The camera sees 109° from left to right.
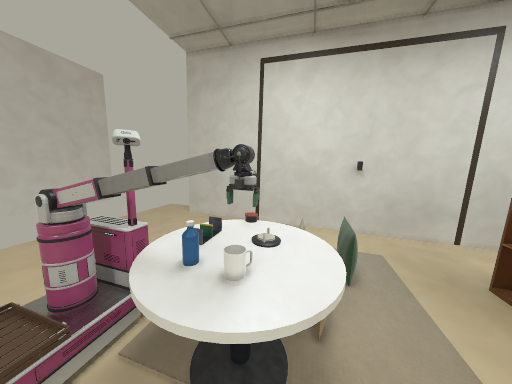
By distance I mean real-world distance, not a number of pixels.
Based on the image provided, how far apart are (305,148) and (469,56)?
245.5 centimetres

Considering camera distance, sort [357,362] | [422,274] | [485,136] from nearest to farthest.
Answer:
[357,362]
[422,274]
[485,136]

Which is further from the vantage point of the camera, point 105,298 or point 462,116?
point 462,116

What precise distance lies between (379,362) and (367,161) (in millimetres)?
2742

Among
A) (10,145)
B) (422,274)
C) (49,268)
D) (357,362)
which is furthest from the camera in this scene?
(10,145)

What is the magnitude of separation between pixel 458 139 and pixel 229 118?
145.42 inches

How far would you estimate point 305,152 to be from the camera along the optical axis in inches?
131.40

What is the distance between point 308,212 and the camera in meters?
3.468

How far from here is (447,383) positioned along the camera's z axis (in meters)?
0.995

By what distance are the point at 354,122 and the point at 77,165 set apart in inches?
243.13

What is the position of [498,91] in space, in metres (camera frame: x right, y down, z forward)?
(3.307, -1.371, 2.510)

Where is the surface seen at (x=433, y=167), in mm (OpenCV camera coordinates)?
(2728, -377, 2829)

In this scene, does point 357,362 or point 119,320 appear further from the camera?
point 119,320

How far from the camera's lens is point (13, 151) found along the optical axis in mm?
3513

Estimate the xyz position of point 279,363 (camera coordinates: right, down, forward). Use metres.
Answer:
(0.135, 0.984, 1.056)

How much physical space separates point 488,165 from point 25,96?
8.051 metres

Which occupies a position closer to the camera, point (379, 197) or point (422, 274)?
point (422, 274)

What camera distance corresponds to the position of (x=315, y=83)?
123.59 inches

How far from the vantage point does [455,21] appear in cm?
253.8

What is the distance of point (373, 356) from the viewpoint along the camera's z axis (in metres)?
1.125

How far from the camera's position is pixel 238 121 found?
11.875 ft

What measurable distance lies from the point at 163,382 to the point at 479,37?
16.155ft

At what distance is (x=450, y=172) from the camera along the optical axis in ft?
9.113
